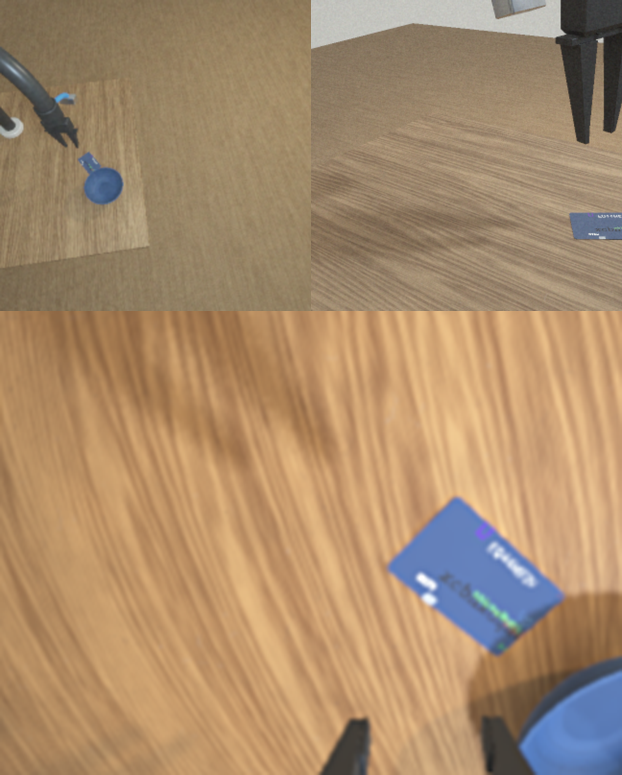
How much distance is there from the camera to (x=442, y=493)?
218mm

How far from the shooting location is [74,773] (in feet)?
1.279

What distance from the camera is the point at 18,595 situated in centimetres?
31.4

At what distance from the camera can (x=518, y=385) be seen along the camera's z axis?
0.191 metres

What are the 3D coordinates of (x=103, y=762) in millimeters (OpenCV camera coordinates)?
(-199, 195, 366)

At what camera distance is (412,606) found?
244 millimetres

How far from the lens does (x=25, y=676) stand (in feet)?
1.143

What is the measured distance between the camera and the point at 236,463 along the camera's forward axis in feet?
0.775

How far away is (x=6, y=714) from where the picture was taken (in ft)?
1.260

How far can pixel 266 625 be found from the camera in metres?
0.268
